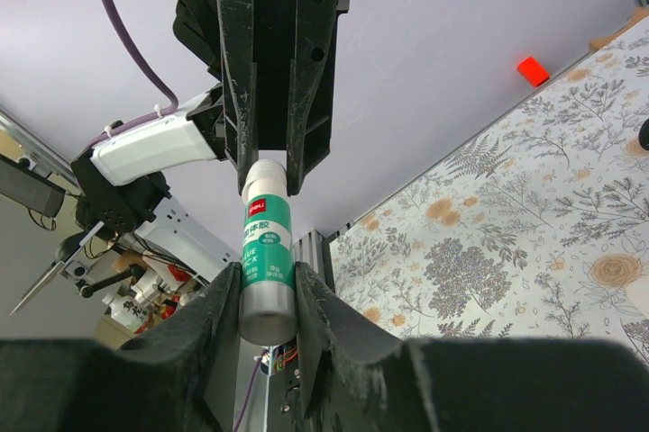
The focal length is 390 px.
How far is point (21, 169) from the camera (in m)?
0.775
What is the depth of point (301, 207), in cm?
91.1
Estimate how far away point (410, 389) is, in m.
0.036
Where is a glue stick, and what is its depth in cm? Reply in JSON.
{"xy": [268, 283], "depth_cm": 12.6}
